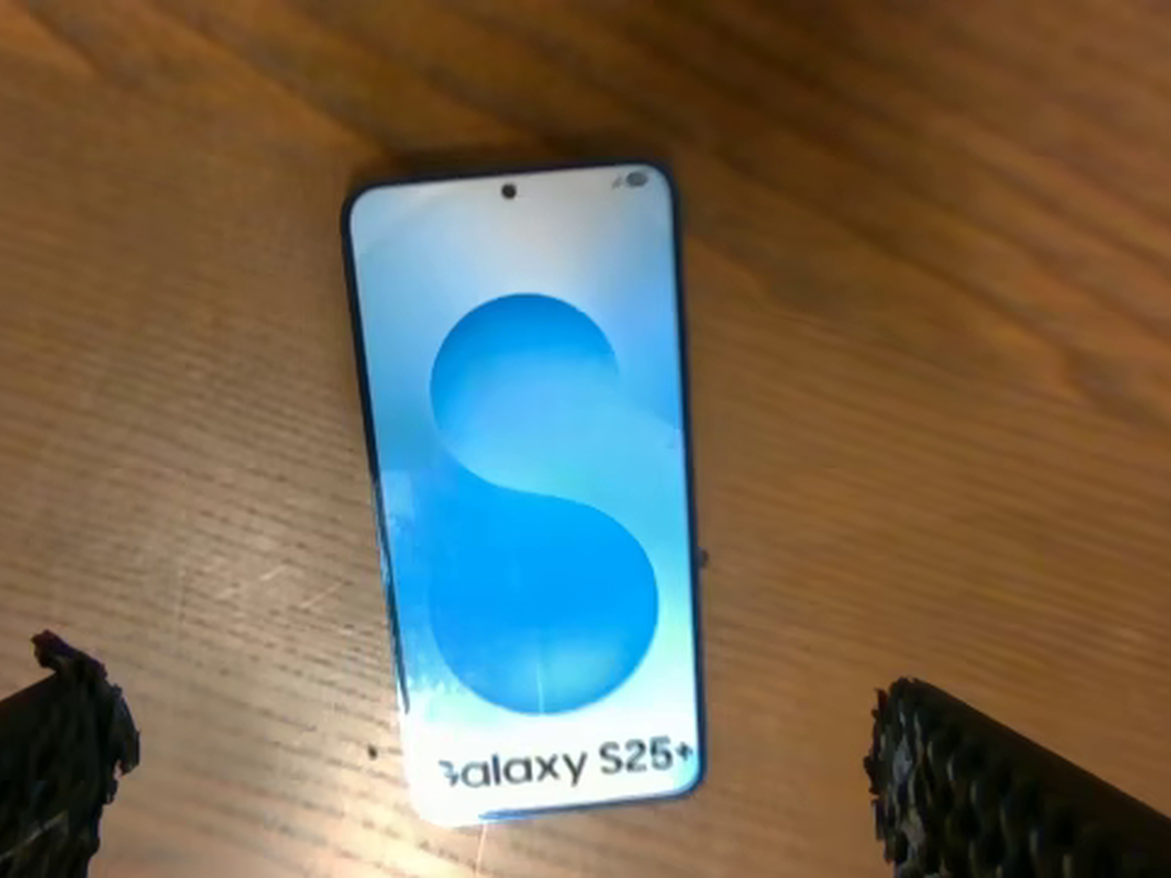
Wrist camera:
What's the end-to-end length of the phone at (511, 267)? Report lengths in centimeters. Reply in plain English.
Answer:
Somewhere around 15.5 cm.
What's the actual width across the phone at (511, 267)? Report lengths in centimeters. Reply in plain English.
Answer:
7.4 cm wide.
